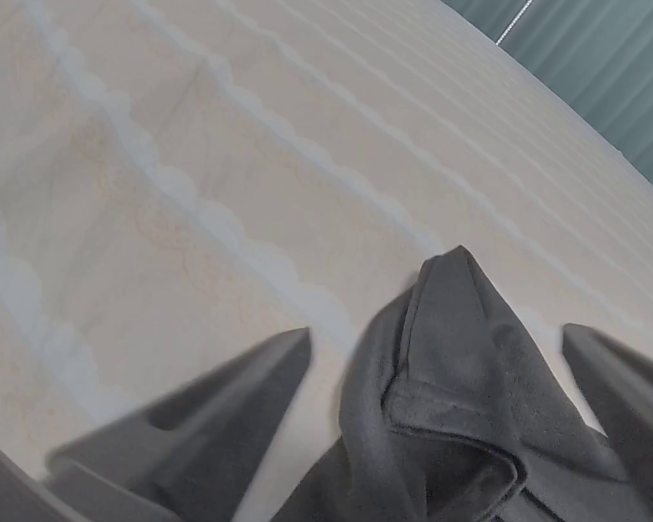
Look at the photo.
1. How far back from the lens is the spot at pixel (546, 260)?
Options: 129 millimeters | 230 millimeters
230 millimeters
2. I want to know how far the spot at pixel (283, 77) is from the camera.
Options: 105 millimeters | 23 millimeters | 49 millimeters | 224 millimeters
224 millimeters
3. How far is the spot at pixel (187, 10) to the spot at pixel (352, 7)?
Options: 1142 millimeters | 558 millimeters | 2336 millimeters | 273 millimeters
273 millimeters
